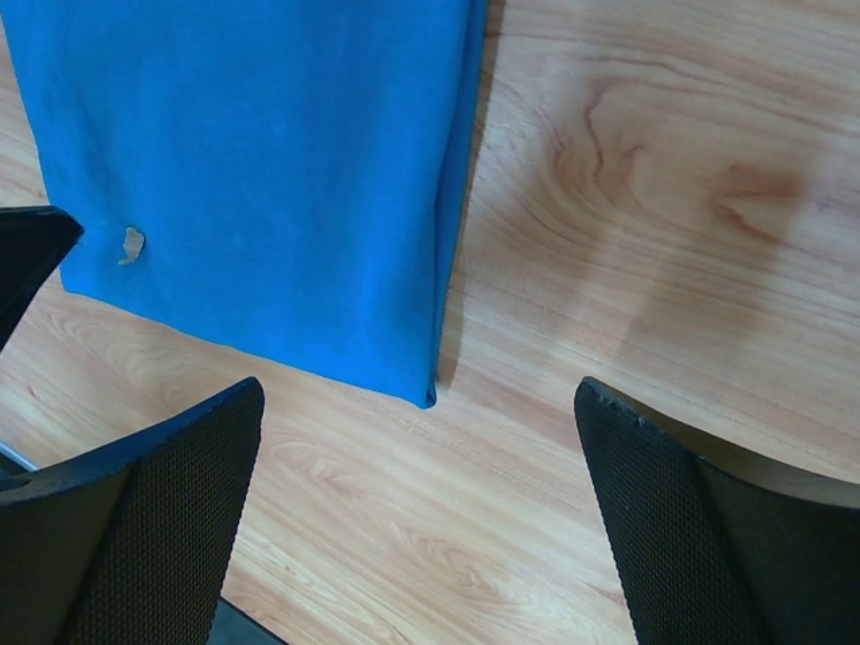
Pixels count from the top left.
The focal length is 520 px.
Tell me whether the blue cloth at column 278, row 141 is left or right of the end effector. left
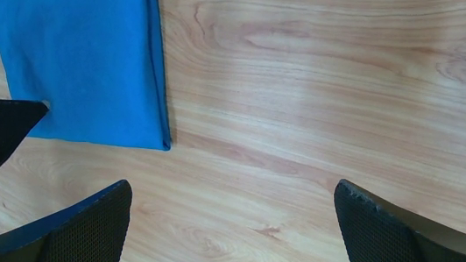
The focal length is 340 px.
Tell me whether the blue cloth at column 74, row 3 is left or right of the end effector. left
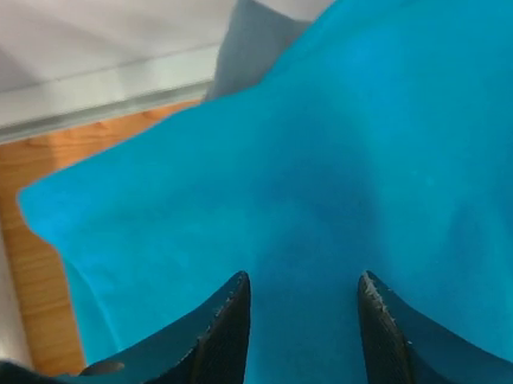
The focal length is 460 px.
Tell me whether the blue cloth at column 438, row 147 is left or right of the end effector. right
